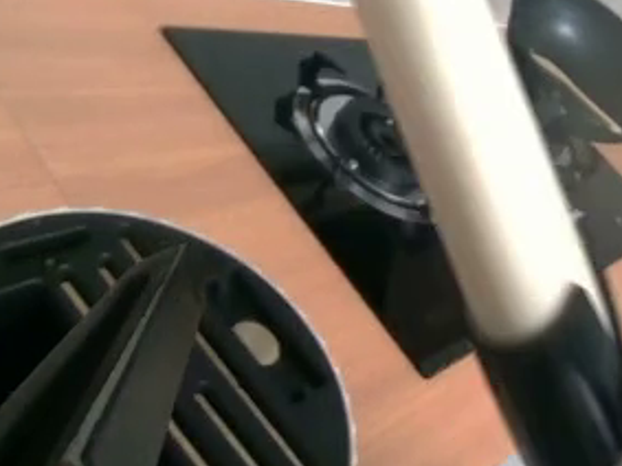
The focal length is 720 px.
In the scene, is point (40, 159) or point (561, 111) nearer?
point (40, 159)

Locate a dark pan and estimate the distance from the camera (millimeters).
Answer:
(598, 56), 1004 millimeters

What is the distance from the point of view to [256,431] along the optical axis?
227 mm

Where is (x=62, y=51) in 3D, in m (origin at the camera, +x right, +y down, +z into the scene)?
(-0.195, -0.143, 0.614)

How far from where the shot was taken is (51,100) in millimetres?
569

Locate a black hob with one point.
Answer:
(464, 311)

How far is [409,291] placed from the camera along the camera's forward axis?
64.4 centimetres

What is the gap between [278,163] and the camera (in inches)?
26.10

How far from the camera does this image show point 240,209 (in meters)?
0.595

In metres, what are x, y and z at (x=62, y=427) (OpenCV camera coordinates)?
(-0.030, 0.024, 0.090)

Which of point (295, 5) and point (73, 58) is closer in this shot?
point (73, 58)

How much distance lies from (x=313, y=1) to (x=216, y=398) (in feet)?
2.431

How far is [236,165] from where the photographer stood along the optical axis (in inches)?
24.89

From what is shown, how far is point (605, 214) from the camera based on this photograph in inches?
36.70

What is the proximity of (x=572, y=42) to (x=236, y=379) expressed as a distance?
91.6 cm

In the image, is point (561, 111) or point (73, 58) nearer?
point (73, 58)

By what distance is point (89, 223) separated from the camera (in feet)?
0.806

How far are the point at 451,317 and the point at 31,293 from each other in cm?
47.6

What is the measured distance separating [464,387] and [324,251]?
0.169 metres
